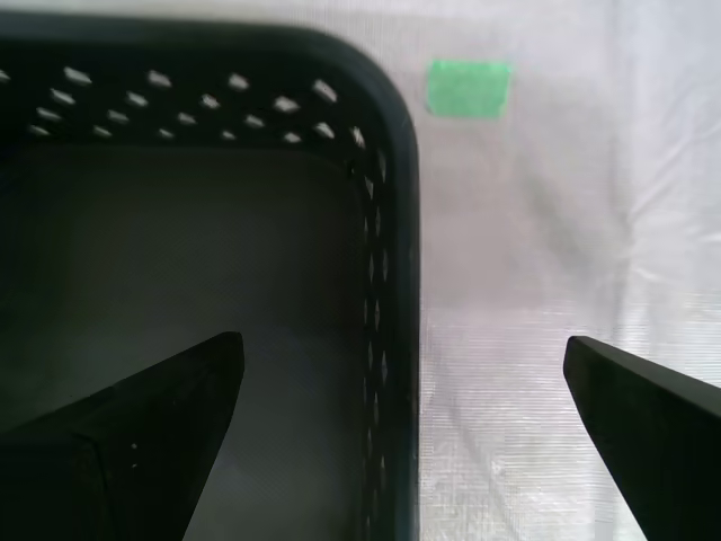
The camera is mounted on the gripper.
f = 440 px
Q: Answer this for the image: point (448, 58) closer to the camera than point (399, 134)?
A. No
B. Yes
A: A
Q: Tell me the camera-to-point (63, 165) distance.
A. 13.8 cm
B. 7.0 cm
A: A
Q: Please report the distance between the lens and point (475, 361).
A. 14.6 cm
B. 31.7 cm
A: A
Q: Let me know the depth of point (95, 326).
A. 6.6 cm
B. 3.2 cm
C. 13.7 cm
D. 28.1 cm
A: C
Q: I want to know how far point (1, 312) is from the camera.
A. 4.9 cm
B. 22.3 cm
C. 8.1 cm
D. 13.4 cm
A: D
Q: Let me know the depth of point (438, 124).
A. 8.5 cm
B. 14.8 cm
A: B
